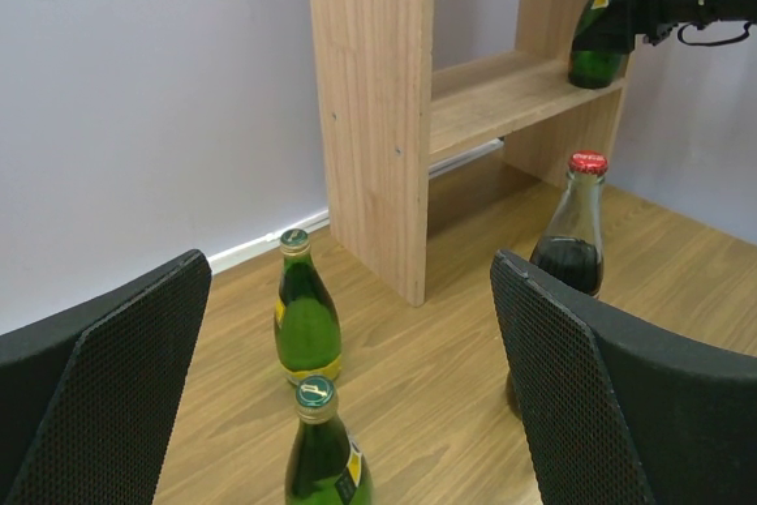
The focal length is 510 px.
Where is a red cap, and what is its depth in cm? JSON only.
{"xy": [586, 162], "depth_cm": 37.3}
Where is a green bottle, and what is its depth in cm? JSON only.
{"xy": [328, 473], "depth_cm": 34.2}
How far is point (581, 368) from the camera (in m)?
0.09
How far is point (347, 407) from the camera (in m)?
0.53
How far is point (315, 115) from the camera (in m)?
0.76
